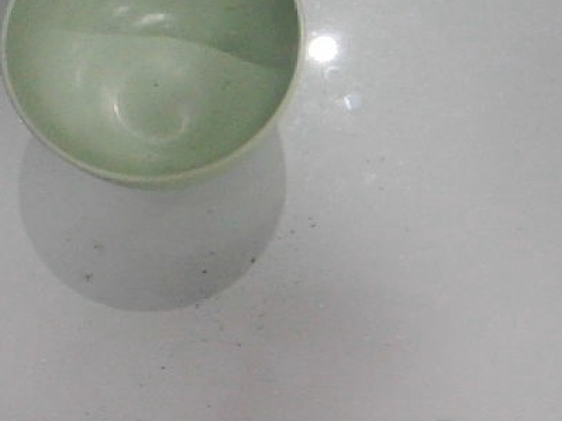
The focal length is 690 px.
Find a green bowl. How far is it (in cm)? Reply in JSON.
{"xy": [151, 75], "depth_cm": 35.4}
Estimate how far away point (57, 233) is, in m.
0.35
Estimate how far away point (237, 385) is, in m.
0.33
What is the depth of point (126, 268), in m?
0.35
